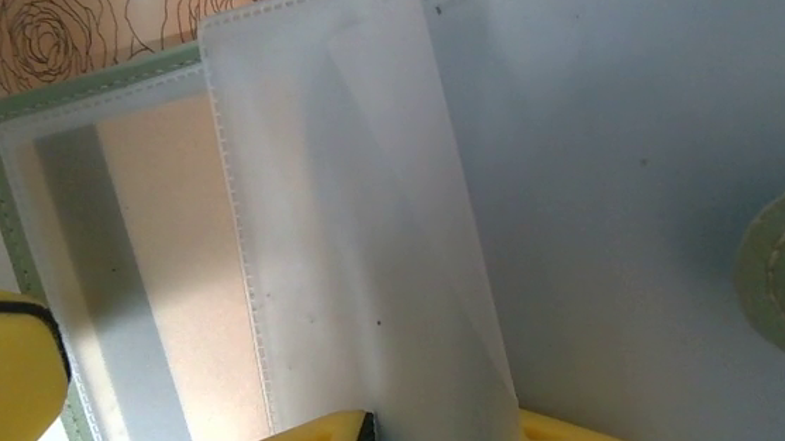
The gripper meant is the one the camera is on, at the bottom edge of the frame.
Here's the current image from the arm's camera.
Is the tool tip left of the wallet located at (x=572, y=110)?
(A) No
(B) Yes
(B)
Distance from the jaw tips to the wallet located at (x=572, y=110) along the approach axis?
0.012 metres
